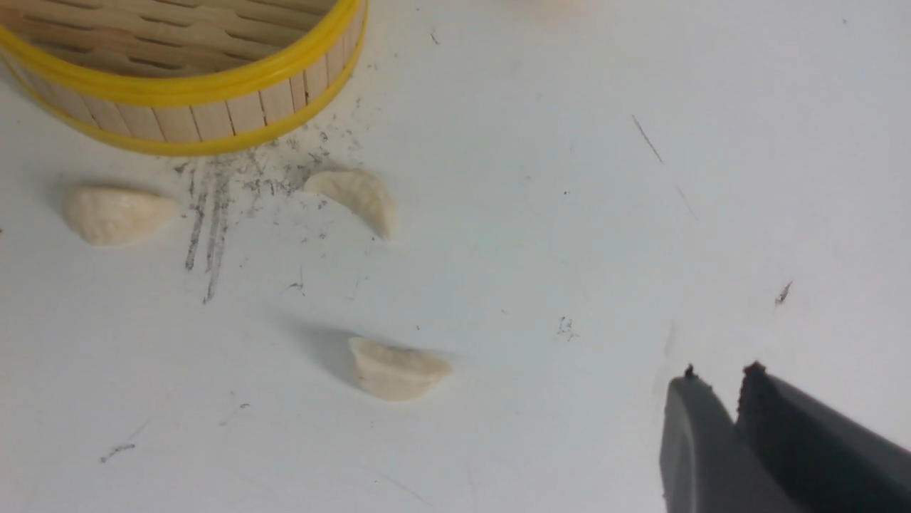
How far should the jaws open to grab the white dumpling @ <112, 214>, in cm? Round it. Write numbers in words.
three centimetres
